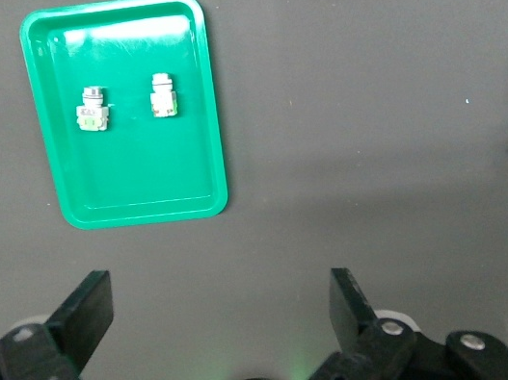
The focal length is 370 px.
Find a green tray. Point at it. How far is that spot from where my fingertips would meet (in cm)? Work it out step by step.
Where the fingertips would meet: pixel (222, 294), depth ≈ 16.4 cm
Green tray: pixel (151, 168), depth ≈ 59.2 cm
Ahead = object depth − fingertip depth = 59.2 − 16.4 = 42.8 cm
Right of the fingertips ≈ -13.9 cm
Down from the fingertips ≈ -3.7 cm
Straight-line distance = √(ahead² + right² + down²) = √(42.8² + (-13.9)² + (-3.7)²) = 45.2 cm
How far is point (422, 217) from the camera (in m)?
0.61
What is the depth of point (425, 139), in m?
0.58
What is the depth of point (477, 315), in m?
0.65
